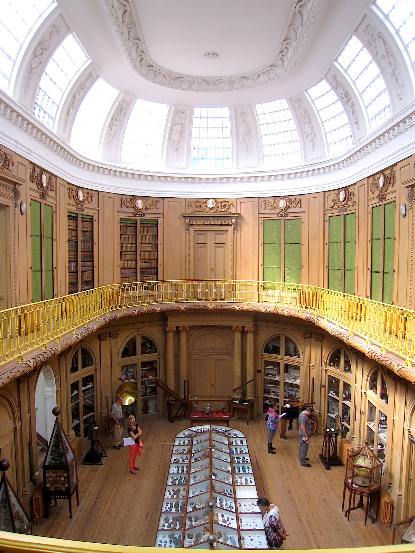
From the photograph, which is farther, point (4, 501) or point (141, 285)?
point (141, 285)

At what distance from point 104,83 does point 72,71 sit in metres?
1.79

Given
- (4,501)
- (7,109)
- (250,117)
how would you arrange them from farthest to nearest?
(250,117) > (7,109) > (4,501)

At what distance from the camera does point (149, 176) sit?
525 inches

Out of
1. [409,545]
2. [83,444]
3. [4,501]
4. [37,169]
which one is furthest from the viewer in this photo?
[83,444]

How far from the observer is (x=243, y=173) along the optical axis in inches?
534

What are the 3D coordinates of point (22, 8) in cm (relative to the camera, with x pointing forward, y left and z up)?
(710, 368, 533)

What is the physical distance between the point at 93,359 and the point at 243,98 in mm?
10195

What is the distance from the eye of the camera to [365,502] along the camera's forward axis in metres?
8.23

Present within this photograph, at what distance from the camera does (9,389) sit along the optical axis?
23.0 feet

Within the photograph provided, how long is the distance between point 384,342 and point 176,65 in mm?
9303

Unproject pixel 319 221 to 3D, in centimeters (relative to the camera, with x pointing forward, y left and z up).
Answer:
(1261, -395, 196)

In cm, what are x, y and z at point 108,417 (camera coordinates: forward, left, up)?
(1206, 336, -476)

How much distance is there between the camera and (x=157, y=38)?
9.13 metres

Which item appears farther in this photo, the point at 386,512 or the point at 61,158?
the point at 61,158

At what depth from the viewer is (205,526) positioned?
20.1ft

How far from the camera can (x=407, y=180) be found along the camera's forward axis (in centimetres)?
795

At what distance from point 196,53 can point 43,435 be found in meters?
11.3

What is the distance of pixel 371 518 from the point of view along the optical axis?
25.2 ft

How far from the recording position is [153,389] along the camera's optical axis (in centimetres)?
1366

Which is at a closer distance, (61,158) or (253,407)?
(61,158)

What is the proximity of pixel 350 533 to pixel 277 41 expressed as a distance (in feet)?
38.2

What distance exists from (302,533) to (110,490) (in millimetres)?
4627
